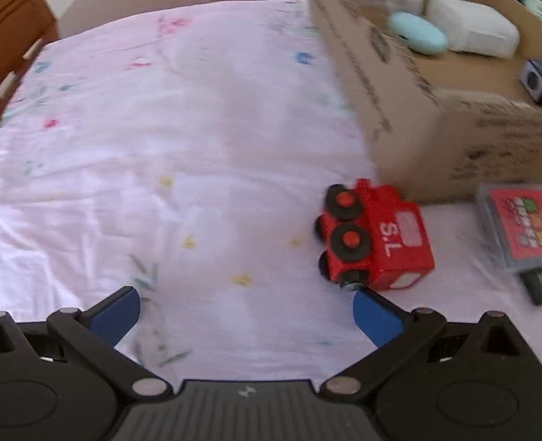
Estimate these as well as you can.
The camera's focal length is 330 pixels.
Let me know the depth of point x=170, y=163.
A) 30 centimeters B) 19 centimeters C) 12 centimeters
B
Let me know the depth of point x=506, y=235.
A) 22 centimeters B) 15 centimeters C) 10 centimeters D) 33 centimeters
B
Let me know the depth of point x=454, y=52.
A) 25 centimeters B) 13 centimeters
A
Let me know the depth of point x=389, y=107.
A) 45 centimeters B) 27 centimeters C) 16 centimeters
C
Let me know the depth of point x=361, y=382.
A) 6 centimeters B) 4 centimeters
A
